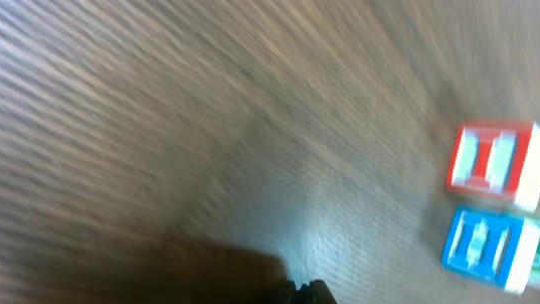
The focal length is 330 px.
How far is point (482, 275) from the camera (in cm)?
14.4
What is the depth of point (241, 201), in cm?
8.3
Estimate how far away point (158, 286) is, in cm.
7.3
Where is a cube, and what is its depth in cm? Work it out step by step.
Location: (500, 157)
Edges: (490, 197), (509, 122)
Apparent size = √((509 − 490)² + (197 − 122)²) = 77 px
True size ≈ 3.2 cm
Depth = focal length × true size ÷ apparent size = 330 × 3.2 ÷ 77 = 13.7 cm
